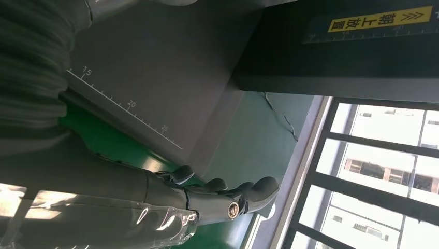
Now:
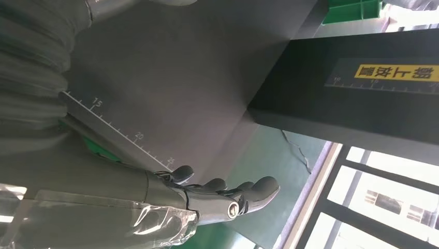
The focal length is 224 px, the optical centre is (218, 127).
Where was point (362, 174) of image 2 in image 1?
[346, 143]
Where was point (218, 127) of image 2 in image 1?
[206, 95]
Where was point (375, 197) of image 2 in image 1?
[359, 166]
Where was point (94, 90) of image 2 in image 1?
[82, 58]
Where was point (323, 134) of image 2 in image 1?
[306, 89]
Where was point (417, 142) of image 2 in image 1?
[385, 79]
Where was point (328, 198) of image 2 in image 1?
[317, 170]
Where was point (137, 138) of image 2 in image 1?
[130, 106]
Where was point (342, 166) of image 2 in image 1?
[327, 139]
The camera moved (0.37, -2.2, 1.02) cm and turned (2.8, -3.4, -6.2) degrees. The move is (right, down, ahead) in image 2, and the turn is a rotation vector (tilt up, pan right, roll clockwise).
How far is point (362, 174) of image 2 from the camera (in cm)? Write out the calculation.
Same point in image 1: (346, 143)
Lens distortion: small
With the camera's turn undone = (346, 143) rotated by (-2.8, 3.4, 6.2) degrees = (362, 170)
Parallax in y = 170 - 174 = -4 px, too small to triangulate
Depth by eye ≈ 173.2 cm
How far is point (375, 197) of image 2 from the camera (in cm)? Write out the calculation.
Same point in image 1: (359, 166)
Lens distortion: small
With the camera's turn undone = (359, 166) rotated by (-2.8, 3.4, 6.2) degrees = (374, 196)
Parallax in x = 374 - 375 = -1 px, too small to triangulate
Depth by eye ≈ 170.0 cm
